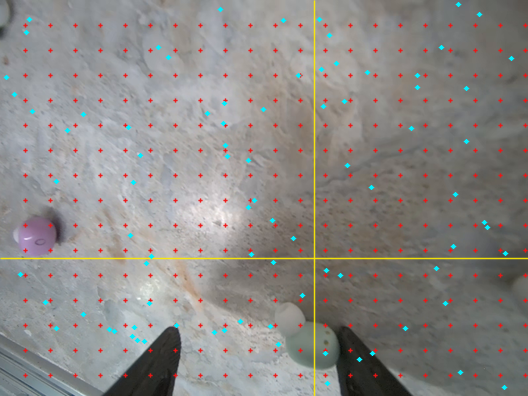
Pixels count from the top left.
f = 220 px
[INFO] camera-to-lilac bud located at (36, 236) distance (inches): 4.4
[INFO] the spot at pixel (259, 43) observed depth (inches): 2.8
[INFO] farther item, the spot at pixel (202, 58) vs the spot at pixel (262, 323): spot at pixel (262, 323)
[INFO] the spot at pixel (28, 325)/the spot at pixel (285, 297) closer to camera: spot at pixel (285, 297)
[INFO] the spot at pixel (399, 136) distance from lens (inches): 2.7
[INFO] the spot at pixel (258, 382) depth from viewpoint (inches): 4.5
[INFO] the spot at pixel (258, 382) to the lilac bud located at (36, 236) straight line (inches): 5.5
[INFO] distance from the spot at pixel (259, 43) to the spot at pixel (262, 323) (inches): 4.1
